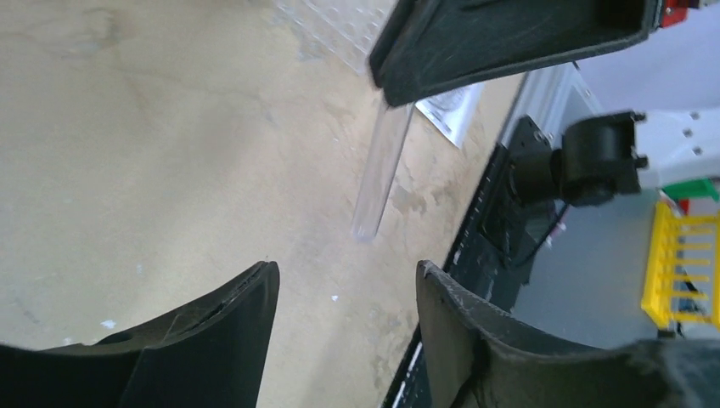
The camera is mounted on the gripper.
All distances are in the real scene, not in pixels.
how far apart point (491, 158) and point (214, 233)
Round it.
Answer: Around 35 cm.
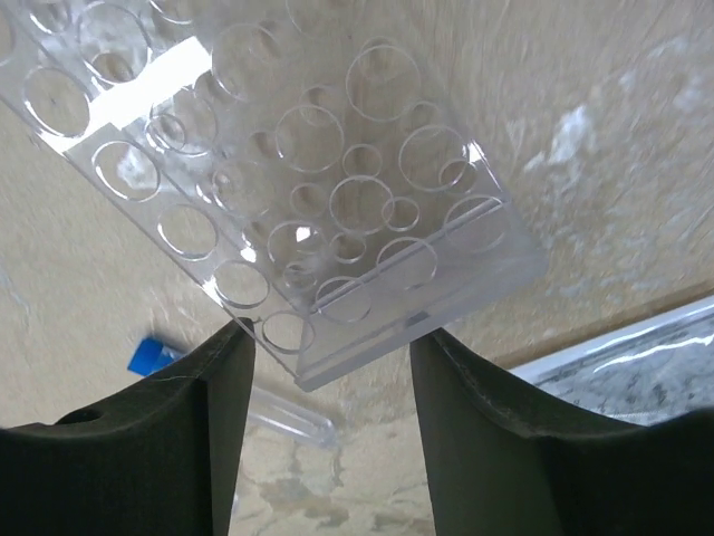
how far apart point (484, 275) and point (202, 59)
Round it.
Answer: Around 10 cm.
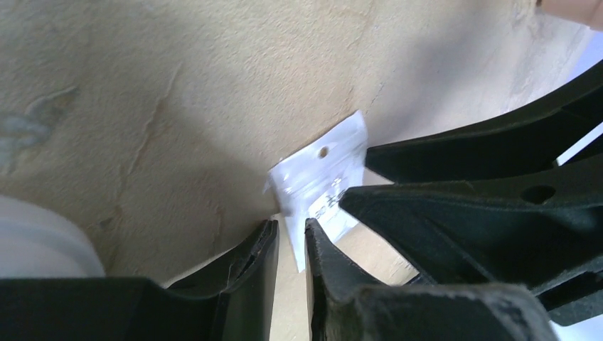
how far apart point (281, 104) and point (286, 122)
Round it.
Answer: Around 1 cm.
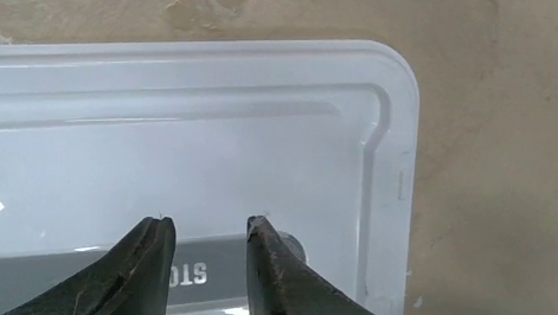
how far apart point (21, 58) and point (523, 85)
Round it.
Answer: Around 26 cm.
